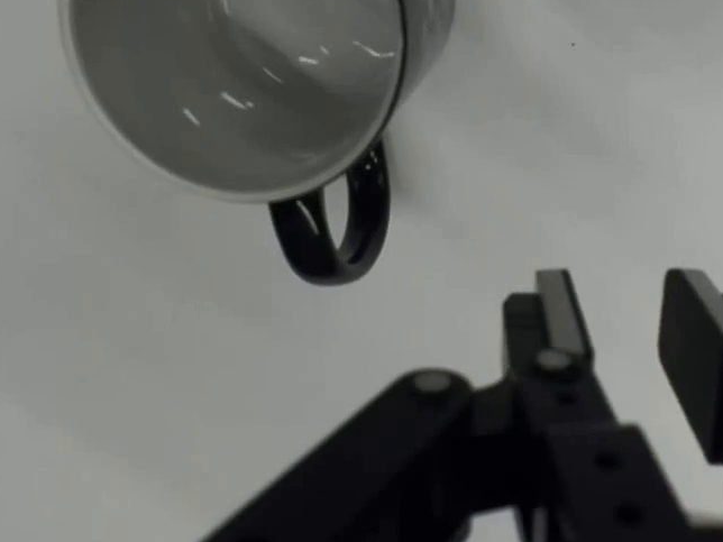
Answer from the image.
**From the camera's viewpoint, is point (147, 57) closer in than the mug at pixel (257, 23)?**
yes

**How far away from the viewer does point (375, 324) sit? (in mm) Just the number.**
328

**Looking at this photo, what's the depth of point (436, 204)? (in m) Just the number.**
0.300

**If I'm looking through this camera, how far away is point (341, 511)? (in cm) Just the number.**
9.6

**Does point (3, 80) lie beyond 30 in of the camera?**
no

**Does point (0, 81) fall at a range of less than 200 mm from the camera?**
no

